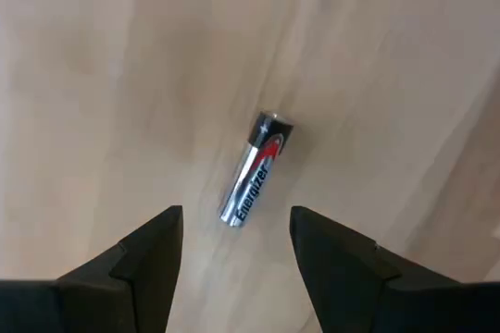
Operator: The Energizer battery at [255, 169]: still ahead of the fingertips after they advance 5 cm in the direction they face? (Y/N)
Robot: N
